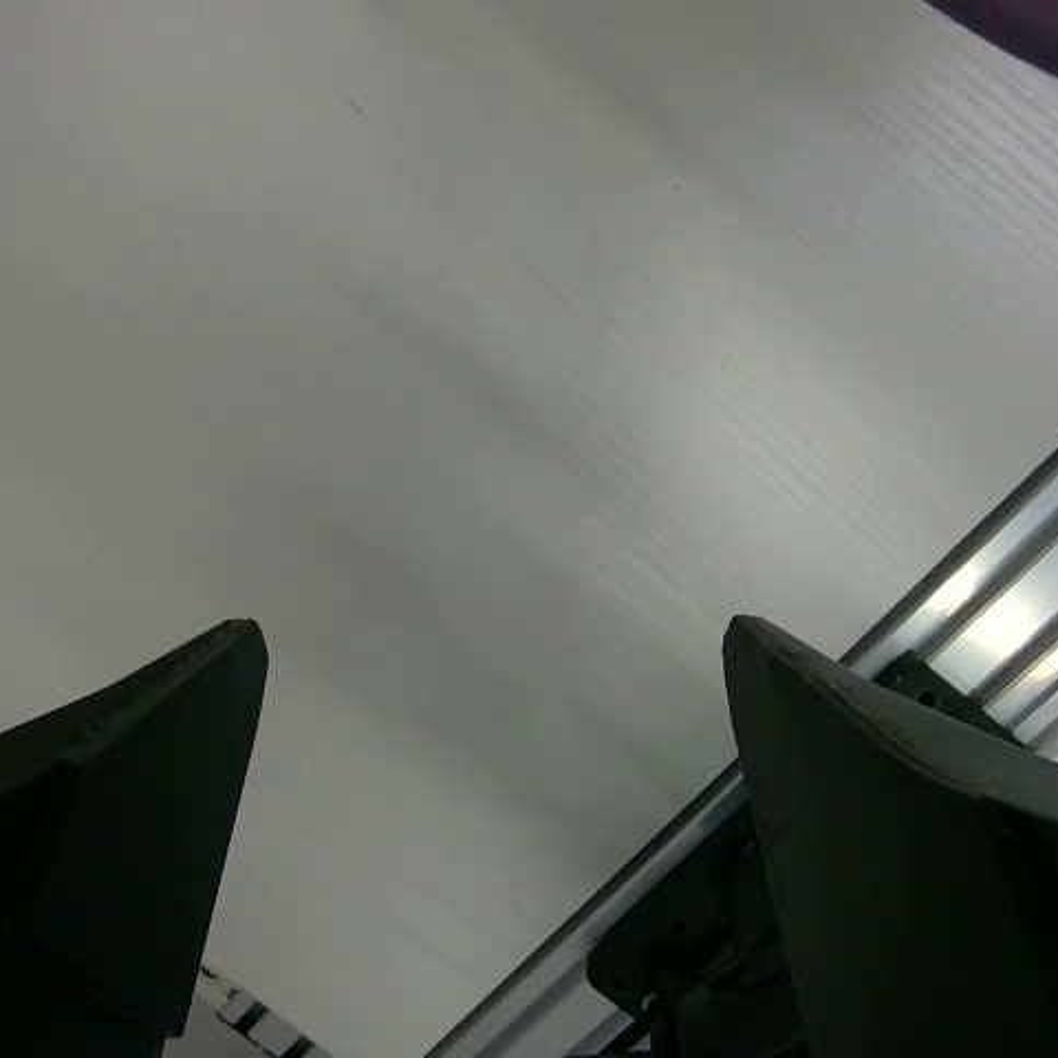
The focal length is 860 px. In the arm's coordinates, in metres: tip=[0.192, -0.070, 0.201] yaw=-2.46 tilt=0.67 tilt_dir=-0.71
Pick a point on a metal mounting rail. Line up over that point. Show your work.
Metal mounting rail: at (1050, 616)
Where the gripper would land: (568, 477)
Offset right in the image ≈ 0.182 m
Offset up in the image ≈ -0.052 m
Image right, in the arm's axes = (cos(yaw), sin(yaw)) = (cos(-2.46), sin(-2.46)) = (-0.777, -0.630)
Image up, in the arm's axes = (-sin(yaw), cos(yaw)) = (0.630, -0.777)
Move = offset right · image right + offset up · image up = 0.182 · (-0.777, -0.630) + (-0.052) · (0.630, -0.777) = (-0.174, -0.074) m
New position = tip + move = (0.192, -0.070) + (-0.174, -0.074) = (0.018, -0.144) m
Distance to move = √((-0.174)² + (-0.074)²) = 0.189 m
Lined up to begin with (within 0.02 m)? 0.189 ≥ 0.02, so no
